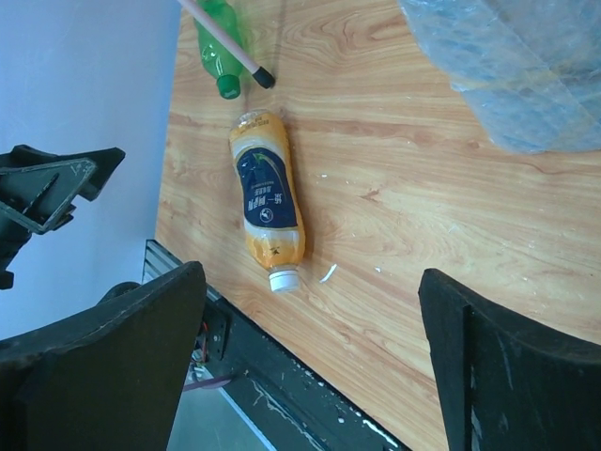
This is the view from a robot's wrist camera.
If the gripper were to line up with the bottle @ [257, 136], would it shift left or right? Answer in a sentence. To line up with the bottle @ [257, 136], the gripper must shift left.
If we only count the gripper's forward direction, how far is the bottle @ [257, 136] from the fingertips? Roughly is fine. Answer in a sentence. Looking down the gripper's axis, the fingertips are behind the bottle @ [257, 136] by 0.29 meters.
